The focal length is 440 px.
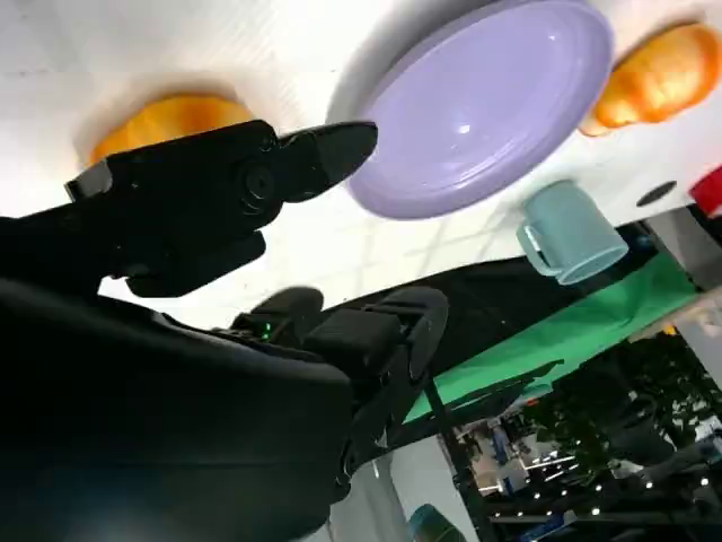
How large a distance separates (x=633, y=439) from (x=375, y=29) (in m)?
2.405

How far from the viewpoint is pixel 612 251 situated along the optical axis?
47.5cm

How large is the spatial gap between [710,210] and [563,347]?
45.4 cm

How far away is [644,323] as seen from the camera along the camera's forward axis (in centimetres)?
111.2

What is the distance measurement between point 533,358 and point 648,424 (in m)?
1.515

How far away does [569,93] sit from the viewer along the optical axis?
32.7 centimetres

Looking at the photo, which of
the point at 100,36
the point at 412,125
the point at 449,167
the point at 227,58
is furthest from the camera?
the point at 449,167

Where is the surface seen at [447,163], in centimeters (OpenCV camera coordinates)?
(7.1, -9.2, 36.4)

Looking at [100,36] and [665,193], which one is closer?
[100,36]

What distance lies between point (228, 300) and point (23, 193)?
0.219 metres

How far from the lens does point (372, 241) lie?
1.472ft

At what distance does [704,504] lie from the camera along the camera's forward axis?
4747mm

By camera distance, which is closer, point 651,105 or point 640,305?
point 651,105

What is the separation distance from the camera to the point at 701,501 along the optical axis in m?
4.763

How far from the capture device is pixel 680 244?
1.845 meters

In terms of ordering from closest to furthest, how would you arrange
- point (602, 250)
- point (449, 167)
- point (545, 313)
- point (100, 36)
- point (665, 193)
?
point (100, 36) → point (449, 167) → point (602, 250) → point (665, 193) → point (545, 313)

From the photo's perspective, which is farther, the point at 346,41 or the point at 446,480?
the point at 446,480

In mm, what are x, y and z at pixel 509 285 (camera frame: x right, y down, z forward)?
(338, 23, 1011)

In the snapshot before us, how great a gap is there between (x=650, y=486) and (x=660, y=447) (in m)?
3.821

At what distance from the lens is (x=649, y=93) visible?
0.328 metres

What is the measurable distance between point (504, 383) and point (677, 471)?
5388 mm

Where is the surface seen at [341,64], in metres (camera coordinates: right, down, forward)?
(-0.011, -0.120, 0.250)

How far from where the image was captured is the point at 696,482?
4.860 metres
